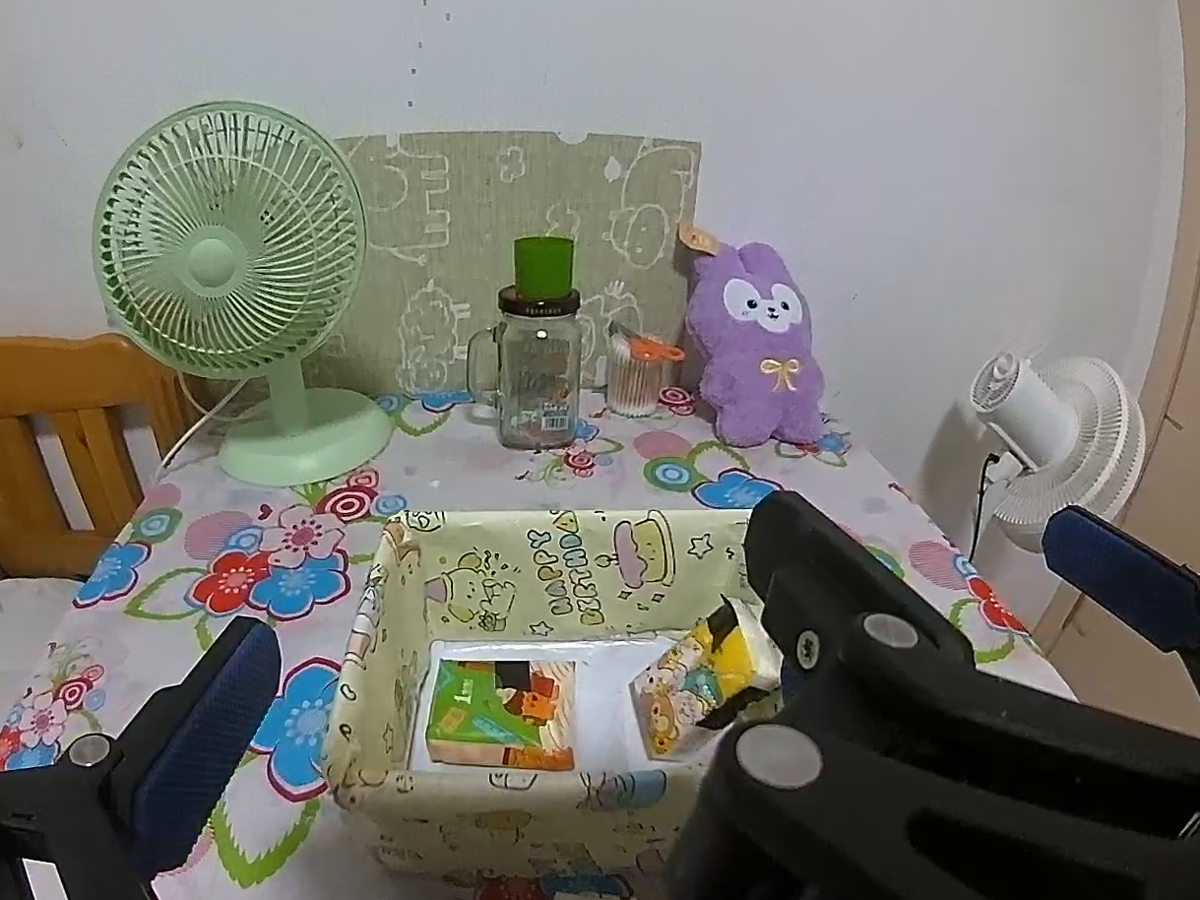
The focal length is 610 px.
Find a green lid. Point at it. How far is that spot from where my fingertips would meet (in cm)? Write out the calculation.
Where the fingertips would meet: at (526, 607), depth ≈ 13.1 cm
Green lid: at (545, 261), depth ≈ 48.6 cm
Forward = object depth - fingertip depth = 48.6 - 13.1 = 35.5 cm
Right of the fingertips ≈ 1.6 cm
Down from the fingertips ≈ -19.0 cm
Distance = √(forward² + right² + down²) = √(35.5² + 1.6² + (-19.0)²) = 40.3 cm
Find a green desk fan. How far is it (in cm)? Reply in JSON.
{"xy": [227, 222], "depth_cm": 35.0}
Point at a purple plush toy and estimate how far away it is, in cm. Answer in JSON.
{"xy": [747, 314], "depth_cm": 55.6}
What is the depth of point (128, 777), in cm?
6.3
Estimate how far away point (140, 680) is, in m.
0.30
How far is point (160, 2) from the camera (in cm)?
41.5
